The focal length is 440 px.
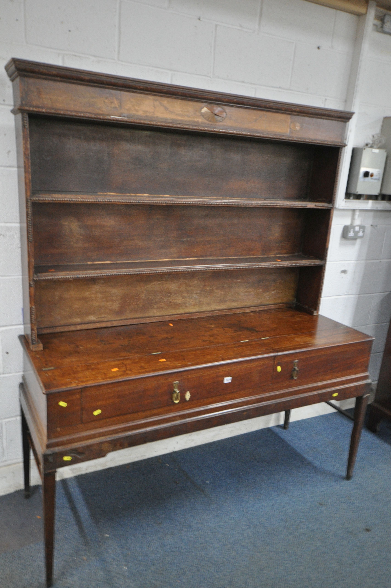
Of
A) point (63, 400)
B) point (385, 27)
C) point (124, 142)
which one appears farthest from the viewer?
point (385, 27)

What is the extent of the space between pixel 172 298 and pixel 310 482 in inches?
49.2

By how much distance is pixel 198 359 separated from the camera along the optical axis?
1.83 m

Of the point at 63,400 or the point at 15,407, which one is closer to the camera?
the point at 63,400

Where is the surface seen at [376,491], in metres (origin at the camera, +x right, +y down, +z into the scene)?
(0.96, 1.05, 2.36)

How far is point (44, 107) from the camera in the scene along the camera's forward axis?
62.6 inches

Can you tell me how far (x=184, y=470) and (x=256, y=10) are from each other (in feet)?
7.88

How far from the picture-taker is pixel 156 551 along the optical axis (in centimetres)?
191

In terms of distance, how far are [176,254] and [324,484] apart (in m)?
1.47

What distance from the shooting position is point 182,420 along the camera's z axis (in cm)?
180

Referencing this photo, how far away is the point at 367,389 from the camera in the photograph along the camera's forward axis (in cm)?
226

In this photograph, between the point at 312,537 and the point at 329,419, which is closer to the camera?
the point at 312,537

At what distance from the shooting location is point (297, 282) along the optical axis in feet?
8.50

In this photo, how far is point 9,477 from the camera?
7.15ft

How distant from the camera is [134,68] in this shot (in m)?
1.98

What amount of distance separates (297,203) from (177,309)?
0.80 metres

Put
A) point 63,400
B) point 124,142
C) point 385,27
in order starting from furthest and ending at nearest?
point 385,27, point 124,142, point 63,400

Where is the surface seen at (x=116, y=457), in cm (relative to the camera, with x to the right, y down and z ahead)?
(-43, 90, 243)

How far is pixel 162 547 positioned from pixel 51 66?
1.96m

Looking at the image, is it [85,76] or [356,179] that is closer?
[85,76]

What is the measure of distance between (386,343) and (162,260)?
1685 mm

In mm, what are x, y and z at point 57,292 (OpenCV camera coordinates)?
(-617, -6, 1986)

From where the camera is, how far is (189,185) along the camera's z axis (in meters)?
2.15
